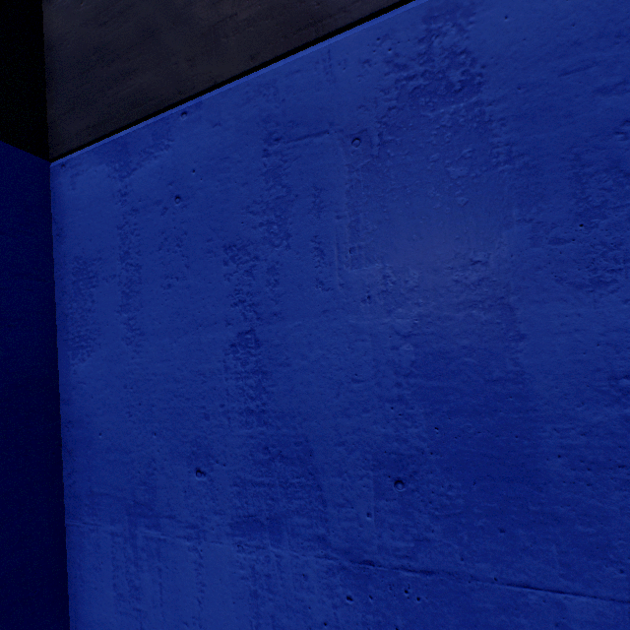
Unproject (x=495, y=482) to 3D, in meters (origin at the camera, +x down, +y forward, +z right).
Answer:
(0.64, 1.21, 0.69)

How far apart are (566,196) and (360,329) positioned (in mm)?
912

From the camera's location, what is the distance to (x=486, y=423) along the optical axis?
4.01ft

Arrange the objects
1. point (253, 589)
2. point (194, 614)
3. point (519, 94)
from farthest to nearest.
point (194, 614) > point (253, 589) > point (519, 94)

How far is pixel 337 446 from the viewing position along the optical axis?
4.67 ft

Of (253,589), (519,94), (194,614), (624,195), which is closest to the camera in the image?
(624,195)

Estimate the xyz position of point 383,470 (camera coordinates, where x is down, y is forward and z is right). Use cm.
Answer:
(66, 135, 29)

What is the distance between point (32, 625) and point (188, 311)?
2.02 m

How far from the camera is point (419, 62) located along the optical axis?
1358mm

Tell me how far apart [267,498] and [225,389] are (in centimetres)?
57

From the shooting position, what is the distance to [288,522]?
1491 millimetres

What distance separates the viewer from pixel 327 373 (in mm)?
1452

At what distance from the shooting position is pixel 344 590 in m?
1.39

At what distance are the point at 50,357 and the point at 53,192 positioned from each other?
114 cm

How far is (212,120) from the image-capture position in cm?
173

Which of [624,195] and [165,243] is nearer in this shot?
[624,195]

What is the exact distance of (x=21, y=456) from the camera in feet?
6.09

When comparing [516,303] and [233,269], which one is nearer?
[516,303]

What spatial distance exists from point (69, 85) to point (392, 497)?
3206mm

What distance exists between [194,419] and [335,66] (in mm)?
1909

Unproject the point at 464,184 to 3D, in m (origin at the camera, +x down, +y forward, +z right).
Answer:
(-0.53, 1.28, 0.61)

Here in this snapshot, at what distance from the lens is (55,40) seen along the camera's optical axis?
223 cm
